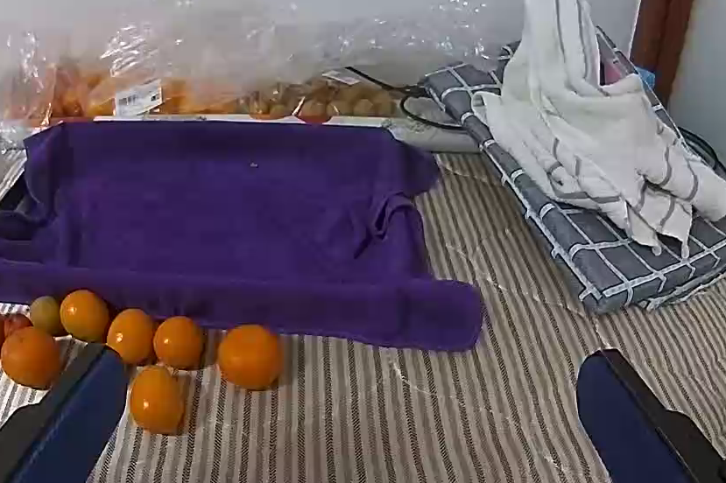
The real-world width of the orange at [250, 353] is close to 38 mm.
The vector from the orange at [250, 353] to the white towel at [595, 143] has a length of 305 mm.
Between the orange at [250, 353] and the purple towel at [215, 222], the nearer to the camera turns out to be the orange.
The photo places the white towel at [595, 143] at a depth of 403 mm.
